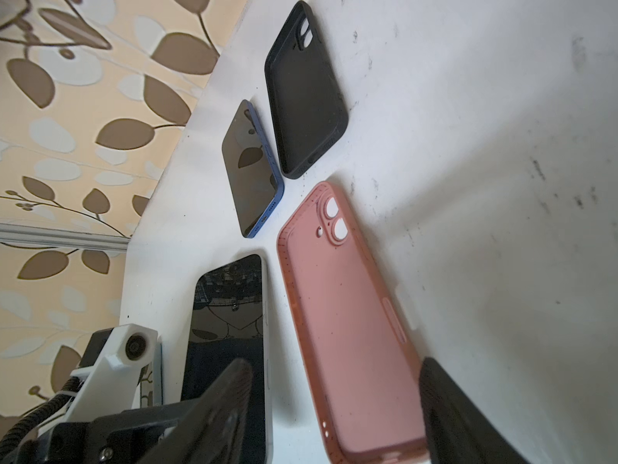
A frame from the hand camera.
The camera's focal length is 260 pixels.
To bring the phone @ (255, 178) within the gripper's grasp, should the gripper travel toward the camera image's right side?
no
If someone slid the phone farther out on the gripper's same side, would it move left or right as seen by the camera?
left
